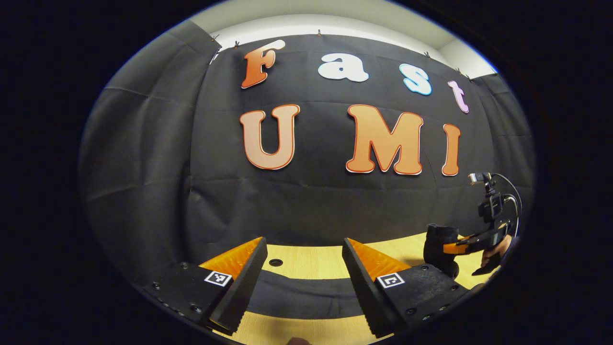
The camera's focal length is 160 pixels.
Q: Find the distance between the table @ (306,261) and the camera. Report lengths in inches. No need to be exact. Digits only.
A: 22
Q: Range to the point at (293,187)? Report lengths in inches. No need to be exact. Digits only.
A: 26
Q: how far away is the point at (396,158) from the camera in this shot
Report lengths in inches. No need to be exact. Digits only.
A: 24
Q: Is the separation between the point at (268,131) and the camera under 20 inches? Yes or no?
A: no
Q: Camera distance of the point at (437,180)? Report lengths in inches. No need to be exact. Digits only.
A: 24
